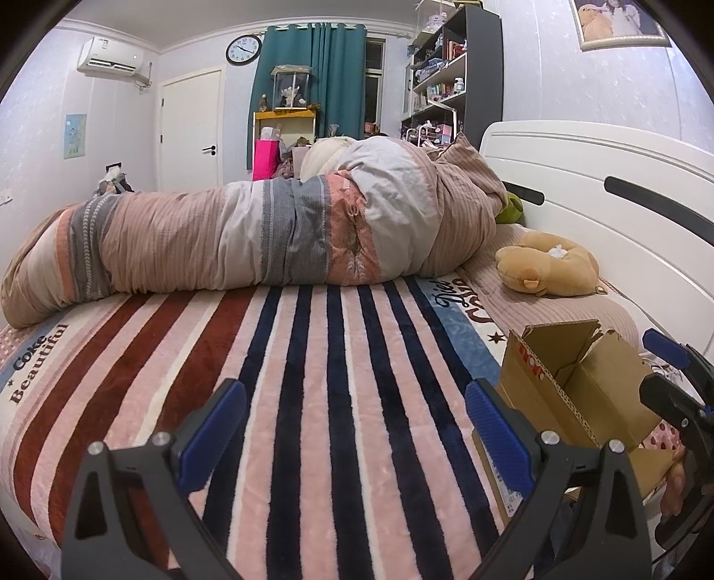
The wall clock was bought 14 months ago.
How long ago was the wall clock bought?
14 months ago

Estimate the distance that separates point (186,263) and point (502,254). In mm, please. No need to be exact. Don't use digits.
seven hundred thirty-one millimetres

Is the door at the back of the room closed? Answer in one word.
Yes

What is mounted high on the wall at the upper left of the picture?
It is a white air conditioner.

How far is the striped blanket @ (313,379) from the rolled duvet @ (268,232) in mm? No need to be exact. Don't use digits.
three hundred thirty-one millimetres

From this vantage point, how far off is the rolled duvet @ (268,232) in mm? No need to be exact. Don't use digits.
five hundred fifty-two millimetres

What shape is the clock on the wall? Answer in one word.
Round

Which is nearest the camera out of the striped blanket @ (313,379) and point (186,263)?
the striped blanket @ (313,379)

